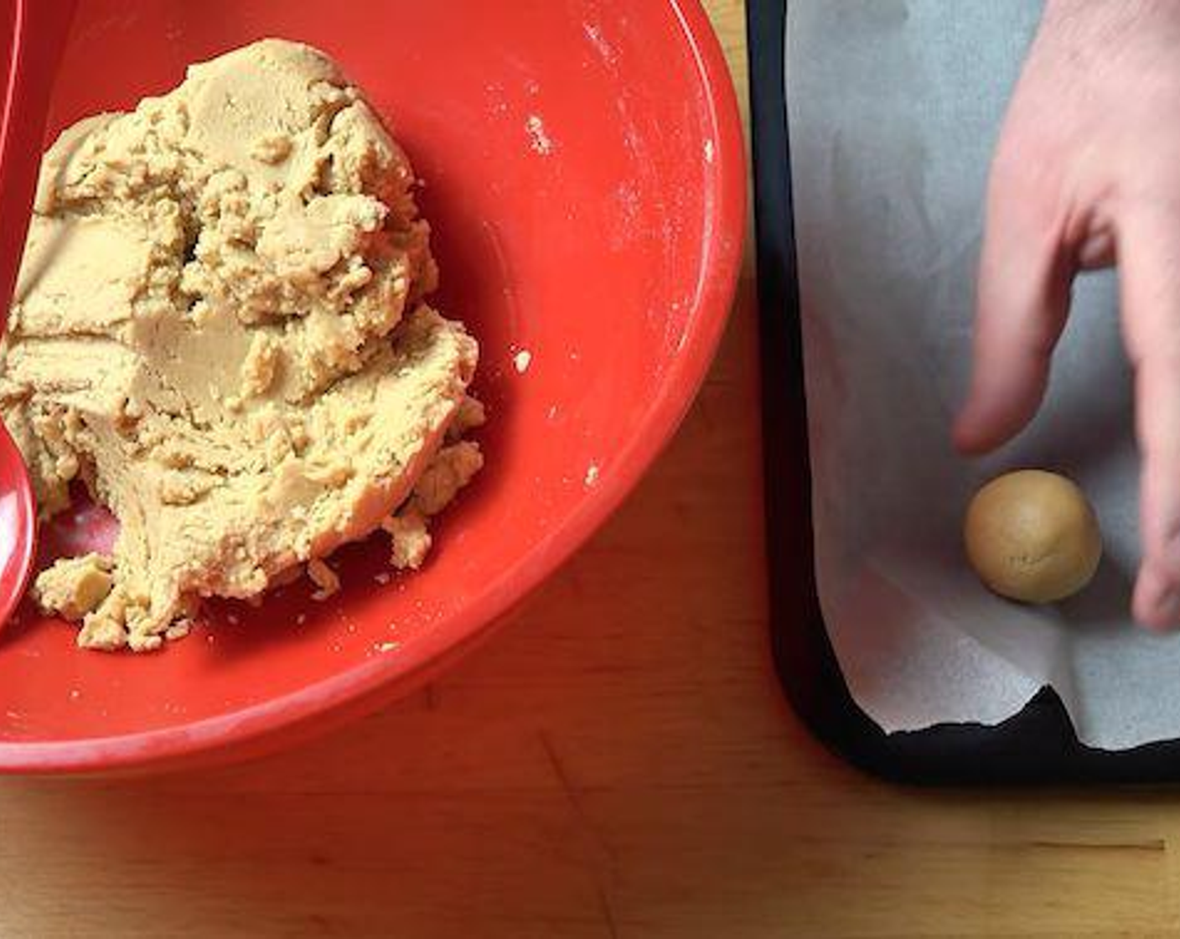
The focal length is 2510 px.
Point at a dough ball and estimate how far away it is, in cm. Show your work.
Pixel: (1032, 536)
Edges: (975, 496), (1092, 577)
Apparent size = sqrt((1092 - 975)**2 + (577 - 496)**2) = 142 px
Real size ~ 3.2 cm
Depth = focal length * real size / apparent size = 2510 * 3.2 / 142 = 56.6 cm
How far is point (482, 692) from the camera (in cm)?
56.5
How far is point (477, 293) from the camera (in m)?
0.585
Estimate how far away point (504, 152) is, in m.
0.592
